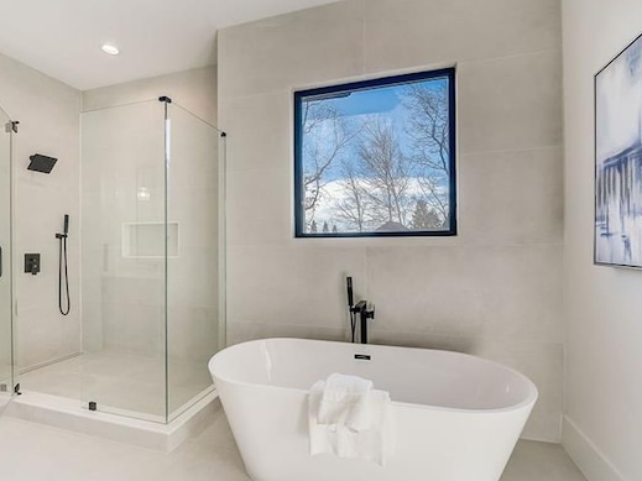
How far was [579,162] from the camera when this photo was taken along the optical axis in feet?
5.95

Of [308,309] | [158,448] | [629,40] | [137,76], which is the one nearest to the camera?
[629,40]

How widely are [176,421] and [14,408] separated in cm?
113

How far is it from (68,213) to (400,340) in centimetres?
321

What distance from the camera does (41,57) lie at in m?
2.82

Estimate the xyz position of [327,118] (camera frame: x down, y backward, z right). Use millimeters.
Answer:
(-887, -2434, 39)

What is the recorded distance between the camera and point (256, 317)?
2.44 metres

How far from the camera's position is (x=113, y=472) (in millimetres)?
1624

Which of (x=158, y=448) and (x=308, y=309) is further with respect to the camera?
(x=308, y=309)

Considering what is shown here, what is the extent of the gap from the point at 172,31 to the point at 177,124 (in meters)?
0.93

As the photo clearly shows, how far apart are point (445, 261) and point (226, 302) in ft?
5.16

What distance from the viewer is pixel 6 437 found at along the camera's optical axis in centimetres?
188

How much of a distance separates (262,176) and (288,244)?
1.76ft

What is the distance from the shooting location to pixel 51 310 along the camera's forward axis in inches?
117

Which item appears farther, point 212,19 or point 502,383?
point 212,19

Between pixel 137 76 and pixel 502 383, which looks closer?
pixel 502 383

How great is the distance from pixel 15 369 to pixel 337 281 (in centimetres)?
237

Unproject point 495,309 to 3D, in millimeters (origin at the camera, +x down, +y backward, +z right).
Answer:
(413, -2056, 1035)

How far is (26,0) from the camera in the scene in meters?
2.16

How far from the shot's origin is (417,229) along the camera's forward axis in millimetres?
2246

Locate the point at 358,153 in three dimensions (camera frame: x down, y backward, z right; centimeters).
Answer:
(-61, -236, 25)

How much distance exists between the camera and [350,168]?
2.38 m

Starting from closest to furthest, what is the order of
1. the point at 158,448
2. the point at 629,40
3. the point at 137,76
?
the point at 629,40, the point at 158,448, the point at 137,76
